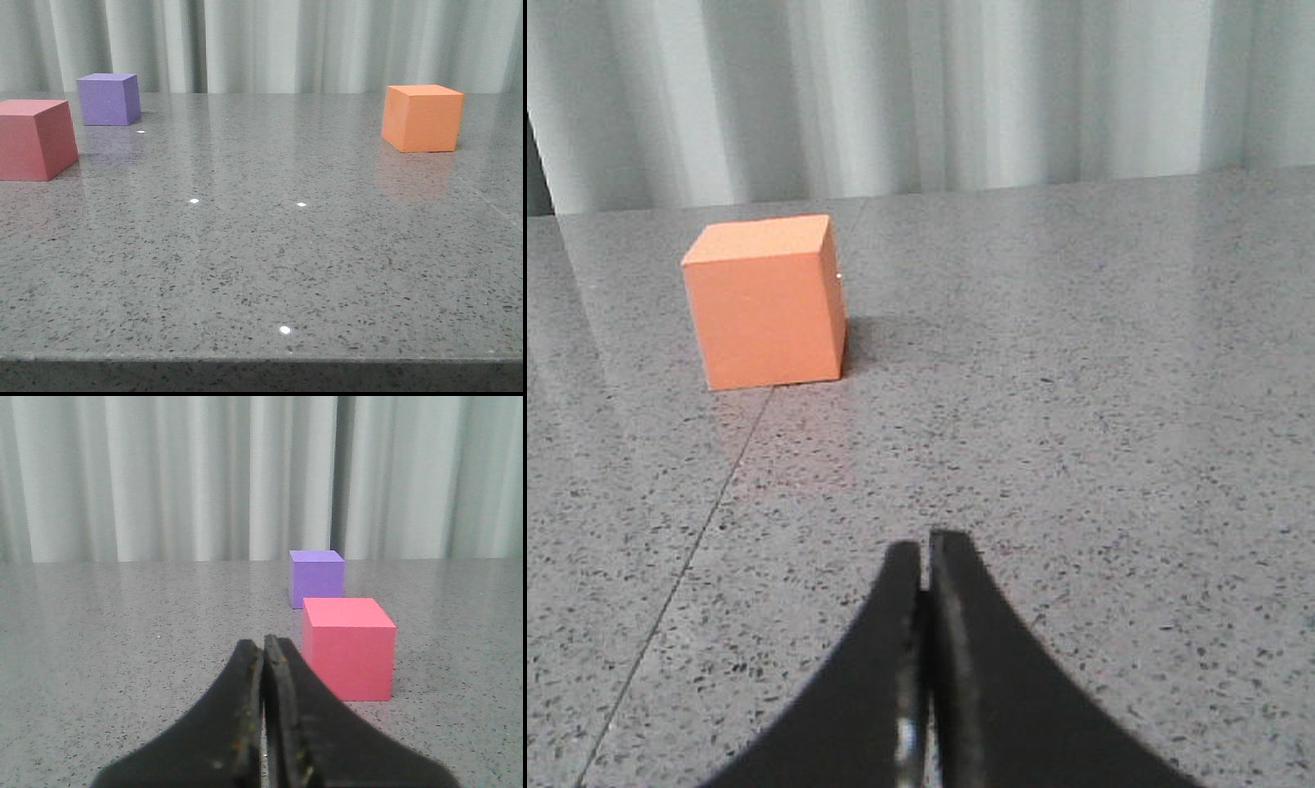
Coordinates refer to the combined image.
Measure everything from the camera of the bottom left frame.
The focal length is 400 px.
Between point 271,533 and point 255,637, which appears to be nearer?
point 255,637

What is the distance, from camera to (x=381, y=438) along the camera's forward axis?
69.5cm

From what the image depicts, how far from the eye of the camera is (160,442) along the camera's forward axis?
687mm

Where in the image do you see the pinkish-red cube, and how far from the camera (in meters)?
[348,647], 0.290 meters

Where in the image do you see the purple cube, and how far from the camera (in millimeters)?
(317,578), 479 millimeters

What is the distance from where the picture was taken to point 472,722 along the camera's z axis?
28.0 centimetres

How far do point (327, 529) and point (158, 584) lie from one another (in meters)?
0.32

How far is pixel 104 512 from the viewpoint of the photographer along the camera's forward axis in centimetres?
70.9

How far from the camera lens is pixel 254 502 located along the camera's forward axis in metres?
0.70

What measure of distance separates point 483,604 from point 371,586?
14.3 cm

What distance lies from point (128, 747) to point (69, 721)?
56mm

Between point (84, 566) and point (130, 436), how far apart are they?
0.23 meters

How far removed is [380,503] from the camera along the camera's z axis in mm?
733

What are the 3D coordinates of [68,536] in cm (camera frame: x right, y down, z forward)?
(-34.1, -6.5, 71.0)

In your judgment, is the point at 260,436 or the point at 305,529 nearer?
the point at 260,436

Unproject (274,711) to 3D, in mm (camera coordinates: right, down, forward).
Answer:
(3, 33, 97)

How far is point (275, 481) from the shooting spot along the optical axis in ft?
2.29

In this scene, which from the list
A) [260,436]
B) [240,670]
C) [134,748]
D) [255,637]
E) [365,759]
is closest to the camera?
[365,759]

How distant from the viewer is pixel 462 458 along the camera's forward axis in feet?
2.35
